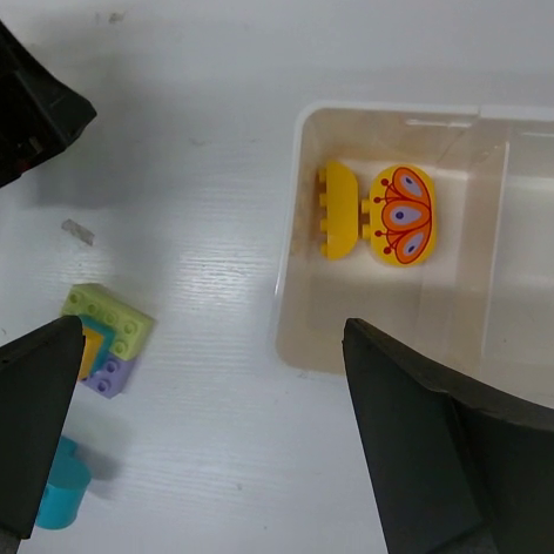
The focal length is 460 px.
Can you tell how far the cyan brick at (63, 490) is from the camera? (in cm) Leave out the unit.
30.5
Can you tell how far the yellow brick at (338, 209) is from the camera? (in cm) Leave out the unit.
28.9
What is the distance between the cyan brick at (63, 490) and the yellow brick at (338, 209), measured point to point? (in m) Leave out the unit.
0.258
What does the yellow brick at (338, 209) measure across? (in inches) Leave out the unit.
0.8
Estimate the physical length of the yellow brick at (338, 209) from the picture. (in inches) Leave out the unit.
2.4
